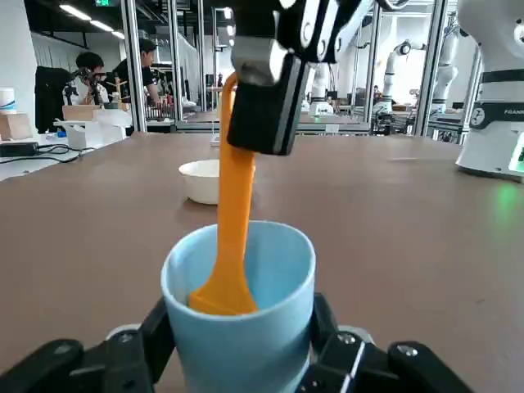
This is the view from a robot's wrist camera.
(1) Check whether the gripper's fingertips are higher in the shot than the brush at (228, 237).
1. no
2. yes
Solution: 1
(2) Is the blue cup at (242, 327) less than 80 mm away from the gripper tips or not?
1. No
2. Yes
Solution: 2
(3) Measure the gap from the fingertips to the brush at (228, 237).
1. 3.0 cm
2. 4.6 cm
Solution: 2
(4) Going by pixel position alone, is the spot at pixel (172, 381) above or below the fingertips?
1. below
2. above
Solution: 1
